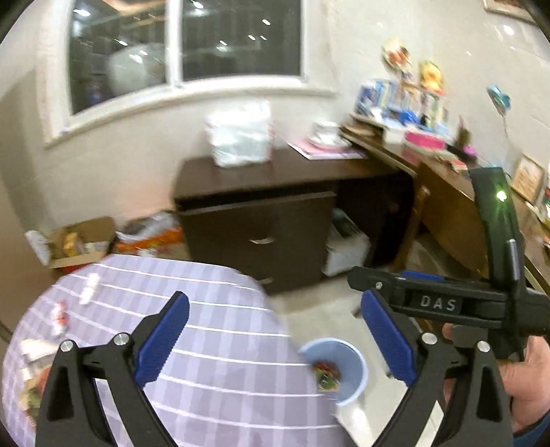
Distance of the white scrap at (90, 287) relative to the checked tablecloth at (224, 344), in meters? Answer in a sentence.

The estimated distance from the white scrap at (90, 287) to the checked tablecloth at (224, 344) is 0.262 meters.

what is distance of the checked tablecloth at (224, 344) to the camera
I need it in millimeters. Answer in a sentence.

Along the camera's viewing axis, the checked tablecloth at (224, 344) is 229 millimeters out.

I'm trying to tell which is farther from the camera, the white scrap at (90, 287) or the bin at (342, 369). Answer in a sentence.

Of the white scrap at (90, 287) and the bin at (342, 369), the more distant from the viewpoint is the bin.

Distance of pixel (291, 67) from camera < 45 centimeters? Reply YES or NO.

NO

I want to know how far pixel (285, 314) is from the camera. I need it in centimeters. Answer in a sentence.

Along the camera's viewing axis, pixel (285, 314) is 102.4 centimeters out.

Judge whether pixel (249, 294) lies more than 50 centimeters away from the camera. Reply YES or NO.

NO

